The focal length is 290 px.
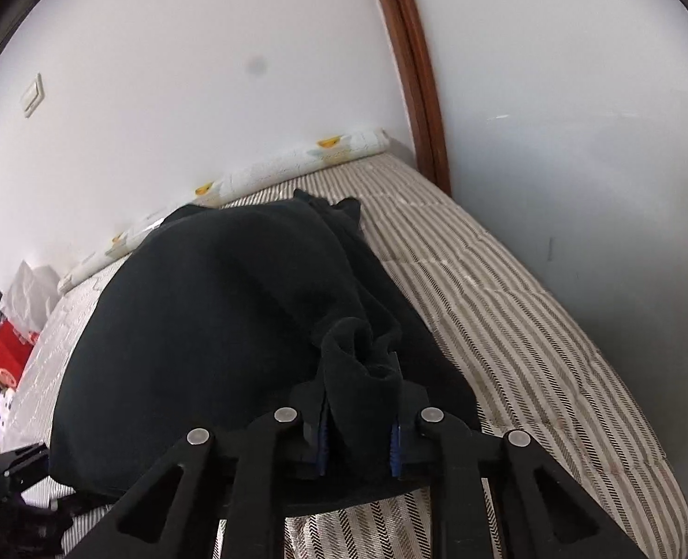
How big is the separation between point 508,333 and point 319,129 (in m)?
0.443

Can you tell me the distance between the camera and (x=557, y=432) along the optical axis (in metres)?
0.107

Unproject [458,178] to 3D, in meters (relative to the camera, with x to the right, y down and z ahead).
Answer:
(0.195, -0.174, 0.449)

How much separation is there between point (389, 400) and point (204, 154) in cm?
52.1

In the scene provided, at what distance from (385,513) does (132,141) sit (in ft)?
2.091

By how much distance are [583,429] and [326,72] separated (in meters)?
0.547

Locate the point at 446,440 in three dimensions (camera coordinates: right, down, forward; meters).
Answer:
(0.028, 0.046, 0.069)

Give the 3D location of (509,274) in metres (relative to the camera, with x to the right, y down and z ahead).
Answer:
(0.130, -0.004, 0.202)

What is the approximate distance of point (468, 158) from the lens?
389mm

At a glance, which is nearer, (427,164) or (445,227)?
(445,227)

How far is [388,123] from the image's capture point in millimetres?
463

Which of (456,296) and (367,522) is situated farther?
(456,296)

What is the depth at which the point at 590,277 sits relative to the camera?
211 mm

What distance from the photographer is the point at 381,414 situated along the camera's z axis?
0.089m

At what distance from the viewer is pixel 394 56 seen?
15.18 inches

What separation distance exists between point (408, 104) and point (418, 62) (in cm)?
8.3

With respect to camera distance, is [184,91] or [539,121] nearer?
[539,121]

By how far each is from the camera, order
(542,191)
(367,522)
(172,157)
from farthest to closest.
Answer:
(172,157), (542,191), (367,522)

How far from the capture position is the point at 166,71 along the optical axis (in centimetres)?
33.4

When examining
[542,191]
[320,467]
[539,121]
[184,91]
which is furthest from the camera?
[184,91]

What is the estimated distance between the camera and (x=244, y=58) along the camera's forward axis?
14.06 inches

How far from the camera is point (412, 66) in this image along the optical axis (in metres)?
0.372

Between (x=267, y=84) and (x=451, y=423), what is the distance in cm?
51.7
